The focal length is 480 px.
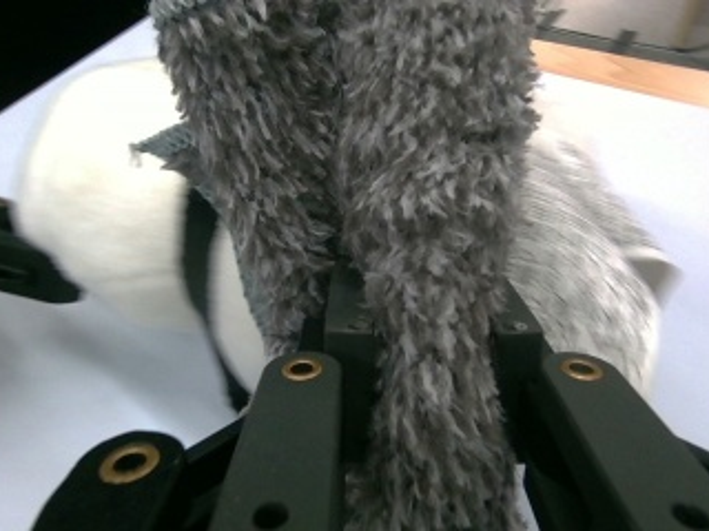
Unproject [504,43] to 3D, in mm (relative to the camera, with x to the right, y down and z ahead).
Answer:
(24, -35, 74)

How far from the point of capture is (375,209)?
0.081m

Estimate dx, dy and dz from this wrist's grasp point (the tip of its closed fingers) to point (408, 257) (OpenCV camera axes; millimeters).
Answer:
(-5, -8, -35)

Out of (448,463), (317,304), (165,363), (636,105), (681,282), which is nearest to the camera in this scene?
(448,463)

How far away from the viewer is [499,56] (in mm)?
75

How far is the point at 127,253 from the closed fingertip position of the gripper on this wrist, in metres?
0.123

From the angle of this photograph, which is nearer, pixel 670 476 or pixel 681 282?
pixel 670 476

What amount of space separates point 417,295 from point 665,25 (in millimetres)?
1733

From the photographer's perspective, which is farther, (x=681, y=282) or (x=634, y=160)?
(x=634, y=160)

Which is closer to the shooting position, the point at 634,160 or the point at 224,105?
the point at 224,105

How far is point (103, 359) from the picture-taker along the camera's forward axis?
26.3 centimetres

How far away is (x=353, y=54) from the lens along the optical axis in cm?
8.5

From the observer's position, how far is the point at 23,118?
1.424 ft

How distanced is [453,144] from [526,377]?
0.039 m

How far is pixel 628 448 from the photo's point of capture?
5.4 cm

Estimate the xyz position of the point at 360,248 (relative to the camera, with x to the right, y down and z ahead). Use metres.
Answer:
(0.001, -0.003, 0.086)

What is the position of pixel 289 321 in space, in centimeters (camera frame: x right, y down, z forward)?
(-1.3, 1.1, 9.8)

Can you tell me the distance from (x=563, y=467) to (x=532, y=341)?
0.74 inches

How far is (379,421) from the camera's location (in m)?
0.077

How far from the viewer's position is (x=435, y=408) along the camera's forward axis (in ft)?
0.237

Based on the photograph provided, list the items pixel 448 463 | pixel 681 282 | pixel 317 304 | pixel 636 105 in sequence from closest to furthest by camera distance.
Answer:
pixel 448 463
pixel 317 304
pixel 681 282
pixel 636 105

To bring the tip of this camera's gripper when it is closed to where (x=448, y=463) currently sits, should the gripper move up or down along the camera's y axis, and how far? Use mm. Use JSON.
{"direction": "down", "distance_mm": 24}

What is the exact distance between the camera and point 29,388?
0.264m

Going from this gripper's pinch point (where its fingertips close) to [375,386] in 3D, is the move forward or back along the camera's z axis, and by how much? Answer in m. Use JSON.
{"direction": "back", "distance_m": 0.034}

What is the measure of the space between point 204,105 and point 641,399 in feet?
0.283
